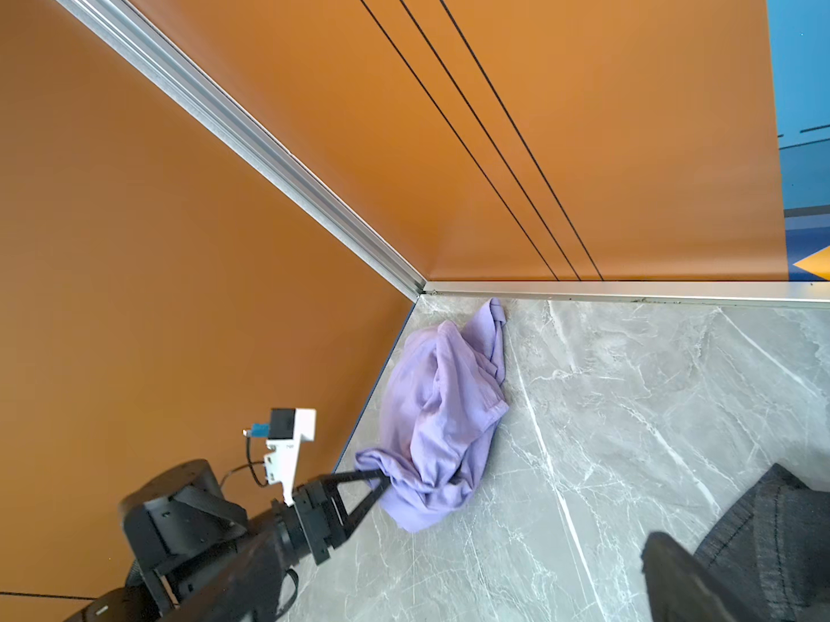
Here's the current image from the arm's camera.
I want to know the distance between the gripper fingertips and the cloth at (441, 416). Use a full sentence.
The gap from the gripper tips to the cloth at (441, 416) is around 38.0 centimeters.
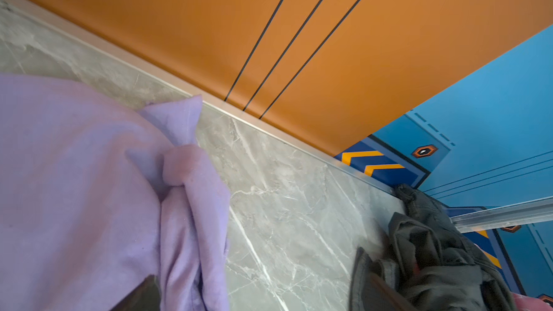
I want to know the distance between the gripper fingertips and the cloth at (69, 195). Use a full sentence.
The gap from the gripper tips to the cloth at (69, 195) is around 18.0 centimeters.
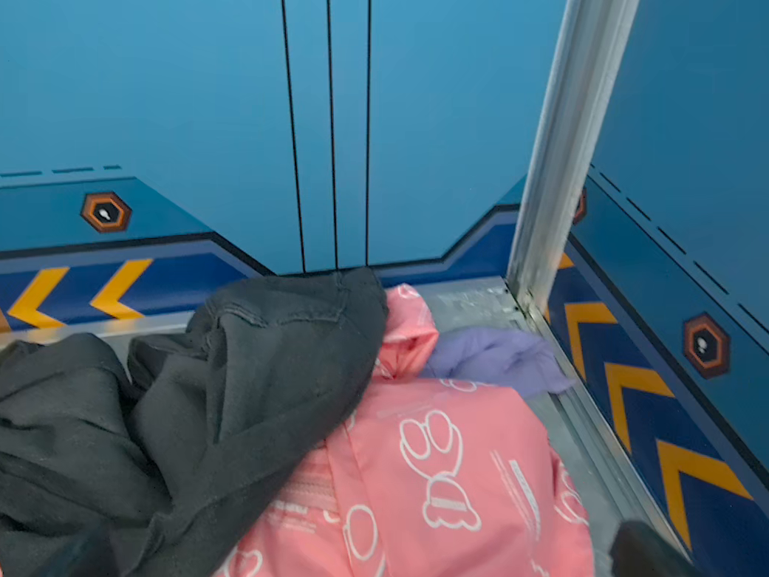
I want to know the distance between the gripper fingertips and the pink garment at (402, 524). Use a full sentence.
The gap from the gripper tips to the pink garment at (402, 524) is around 18.8 centimeters.
